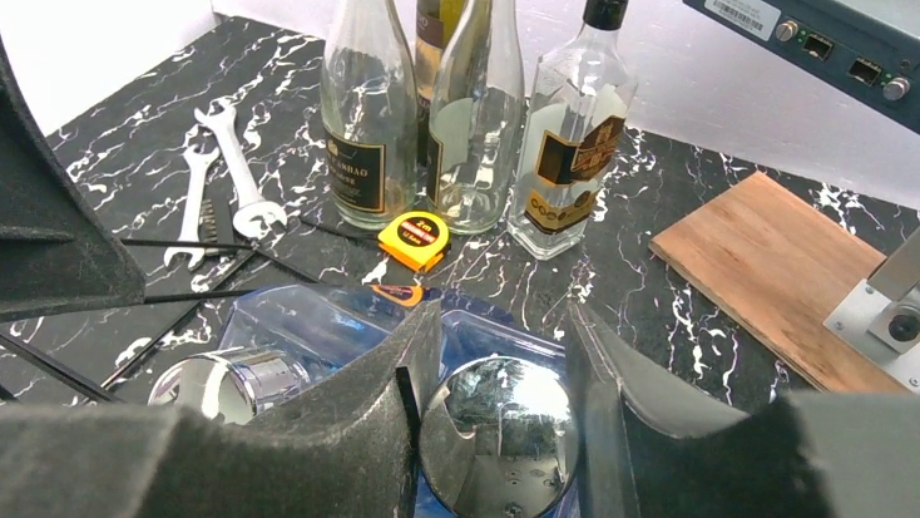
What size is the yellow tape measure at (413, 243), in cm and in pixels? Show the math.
Real span ≈ 5.8 cm
Edges: (397, 260), (439, 218)
Span in pixels = sqrt((439 - 397)^2 + (260 - 218)^2) = 59 px
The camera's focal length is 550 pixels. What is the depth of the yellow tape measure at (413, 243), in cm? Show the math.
Depth = focal length * real span / span in pixels = 550 * 5.8 / 59 = 54.1 cm
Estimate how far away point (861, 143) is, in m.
0.67
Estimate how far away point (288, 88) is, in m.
0.67
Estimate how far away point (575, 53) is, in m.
0.41
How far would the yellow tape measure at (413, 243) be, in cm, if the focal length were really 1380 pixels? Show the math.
Depth = focal length * real span / span in pixels = 1380 * 5.8 / 59 = 135.7 cm
